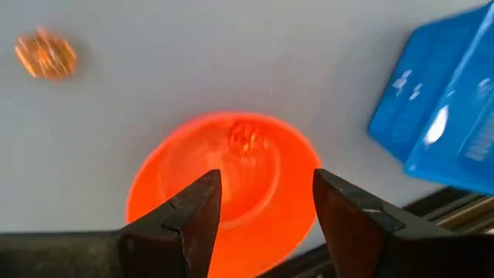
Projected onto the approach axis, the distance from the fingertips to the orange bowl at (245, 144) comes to 69mm.
